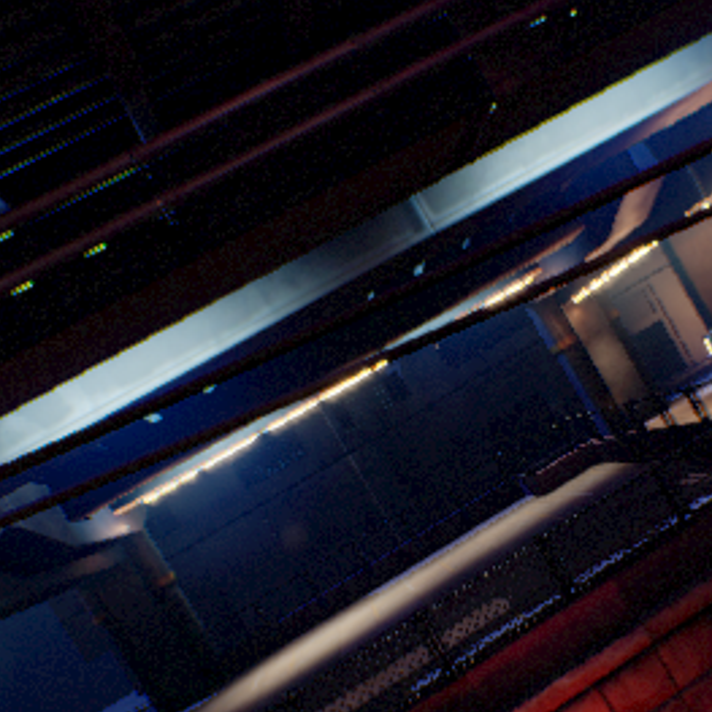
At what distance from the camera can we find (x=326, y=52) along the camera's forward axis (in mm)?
9794

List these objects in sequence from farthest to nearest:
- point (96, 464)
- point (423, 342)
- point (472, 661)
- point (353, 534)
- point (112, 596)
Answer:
1. point (353, 534)
2. point (112, 596)
3. point (96, 464)
4. point (472, 661)
5. point (423, 342)

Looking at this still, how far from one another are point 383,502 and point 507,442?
8.90m

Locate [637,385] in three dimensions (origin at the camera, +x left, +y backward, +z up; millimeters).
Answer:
(-12387, -36563, -1406)

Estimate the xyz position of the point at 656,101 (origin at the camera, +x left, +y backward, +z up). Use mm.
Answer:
(-5619, -16029, 4609)

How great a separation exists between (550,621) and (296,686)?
1386 cm

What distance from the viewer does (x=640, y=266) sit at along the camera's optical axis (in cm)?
4908

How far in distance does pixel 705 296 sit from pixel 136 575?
84.7ft

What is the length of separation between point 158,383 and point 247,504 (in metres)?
32.4

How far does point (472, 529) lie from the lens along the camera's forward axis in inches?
1406

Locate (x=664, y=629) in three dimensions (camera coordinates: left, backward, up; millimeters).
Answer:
(-5347, -13931, -4749)

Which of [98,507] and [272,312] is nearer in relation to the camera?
[272,312]

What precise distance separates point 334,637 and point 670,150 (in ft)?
64.1

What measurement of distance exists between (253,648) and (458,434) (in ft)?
57.3

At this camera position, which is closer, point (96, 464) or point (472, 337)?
point (96, 464)

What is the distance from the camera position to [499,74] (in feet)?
33.5

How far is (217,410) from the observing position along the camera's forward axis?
85.6ft

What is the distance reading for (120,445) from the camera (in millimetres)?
25855

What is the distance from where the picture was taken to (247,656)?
115 ft

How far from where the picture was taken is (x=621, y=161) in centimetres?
2316

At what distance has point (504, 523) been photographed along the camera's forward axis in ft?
106

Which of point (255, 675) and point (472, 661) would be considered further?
point (255, 675)

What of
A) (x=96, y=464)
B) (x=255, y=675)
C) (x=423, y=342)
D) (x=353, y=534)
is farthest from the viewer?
(x=353, y=534)
